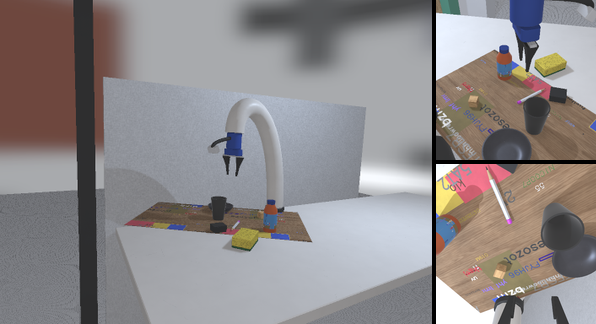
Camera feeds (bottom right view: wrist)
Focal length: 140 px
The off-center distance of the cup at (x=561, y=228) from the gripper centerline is 53 millimeters right.
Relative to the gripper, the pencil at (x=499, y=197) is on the left.
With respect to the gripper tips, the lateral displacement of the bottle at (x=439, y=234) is 161 millimeters left.
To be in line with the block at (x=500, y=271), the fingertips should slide 80 millimeters left.
